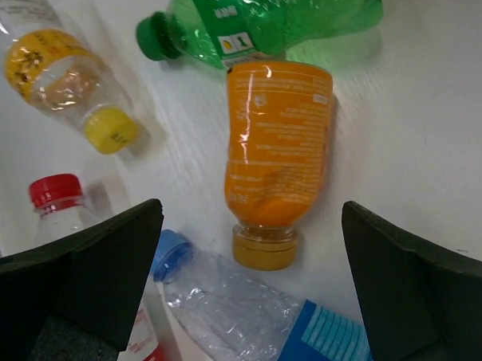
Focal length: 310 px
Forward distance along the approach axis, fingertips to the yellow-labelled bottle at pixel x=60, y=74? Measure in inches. About 4.0 in, forward only.
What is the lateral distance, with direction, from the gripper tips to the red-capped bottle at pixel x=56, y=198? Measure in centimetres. Close to 13.8 cm to the left.
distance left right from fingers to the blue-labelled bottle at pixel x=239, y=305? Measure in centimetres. Just about 1.0 cm to the left.
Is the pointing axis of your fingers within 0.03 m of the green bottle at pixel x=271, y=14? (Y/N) N
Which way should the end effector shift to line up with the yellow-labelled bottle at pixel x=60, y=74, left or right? Left!
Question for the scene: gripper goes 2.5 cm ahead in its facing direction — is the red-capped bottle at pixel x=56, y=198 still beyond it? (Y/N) Y
